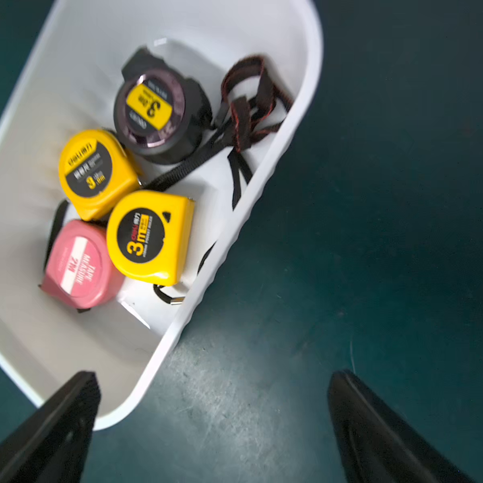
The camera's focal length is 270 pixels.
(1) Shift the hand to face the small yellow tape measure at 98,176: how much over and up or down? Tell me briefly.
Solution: Shift 7.7 cm left and 3.8 cm up.
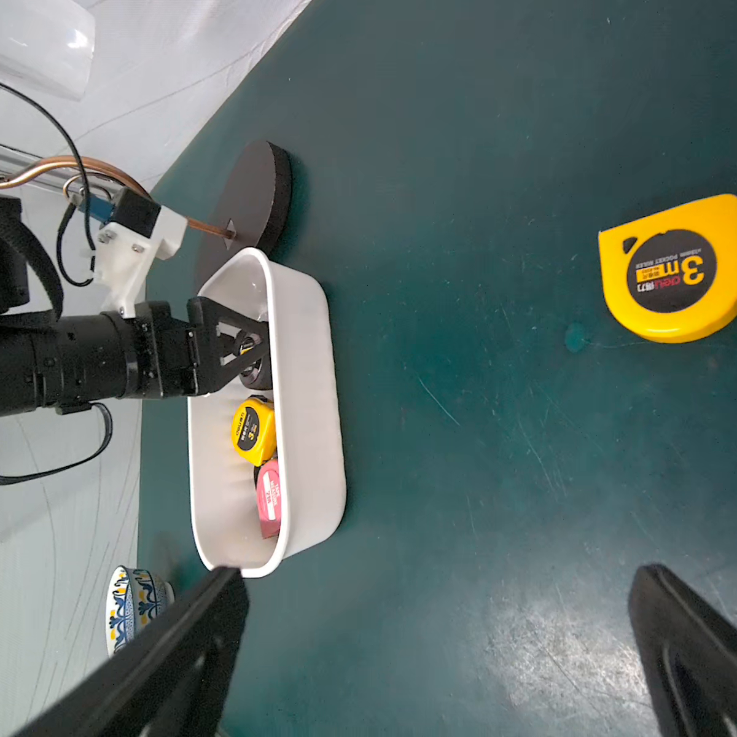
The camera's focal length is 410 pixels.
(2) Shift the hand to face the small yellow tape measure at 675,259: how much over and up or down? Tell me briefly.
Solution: Shift 10.8 cm right and 4.4 cm up.
